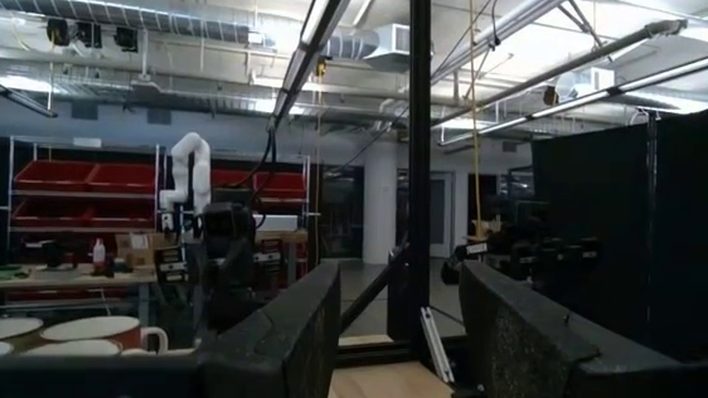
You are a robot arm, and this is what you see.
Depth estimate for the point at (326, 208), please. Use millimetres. 4837
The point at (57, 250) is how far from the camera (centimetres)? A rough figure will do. 279
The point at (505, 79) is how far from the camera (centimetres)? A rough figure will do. 432
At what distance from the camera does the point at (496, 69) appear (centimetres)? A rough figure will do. 419
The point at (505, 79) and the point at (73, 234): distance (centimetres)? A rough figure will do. 426
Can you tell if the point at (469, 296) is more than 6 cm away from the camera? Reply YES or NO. YES
